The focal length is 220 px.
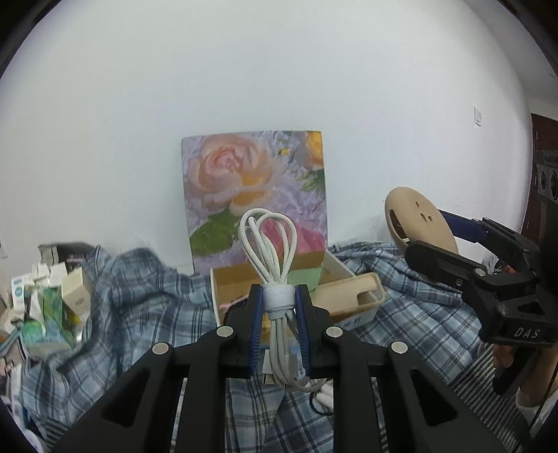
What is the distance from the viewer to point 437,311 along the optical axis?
0.298 metres

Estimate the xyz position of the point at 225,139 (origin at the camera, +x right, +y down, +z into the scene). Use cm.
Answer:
(-10.7, -19.2, 39.0)

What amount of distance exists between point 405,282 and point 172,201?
51.4 centimetres

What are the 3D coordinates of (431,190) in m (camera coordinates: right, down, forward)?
(0.552, -0.162, 0.622)

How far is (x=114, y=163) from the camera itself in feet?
1.137

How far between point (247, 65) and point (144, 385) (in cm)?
51.4

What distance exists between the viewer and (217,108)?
0.374 m

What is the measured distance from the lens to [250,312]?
0.094m

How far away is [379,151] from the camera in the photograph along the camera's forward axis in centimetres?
51.1

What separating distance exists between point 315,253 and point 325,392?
28.6 cm

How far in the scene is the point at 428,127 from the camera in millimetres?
527

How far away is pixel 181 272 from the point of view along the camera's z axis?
1.496ft

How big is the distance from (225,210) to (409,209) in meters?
0.345

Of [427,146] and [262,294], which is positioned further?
[427,146]

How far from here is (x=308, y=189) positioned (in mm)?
441

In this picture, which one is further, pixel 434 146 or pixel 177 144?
pixel 434 146

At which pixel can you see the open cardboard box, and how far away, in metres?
[328, 272], 0.432 metres

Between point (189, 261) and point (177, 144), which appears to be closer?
point (177, 144)
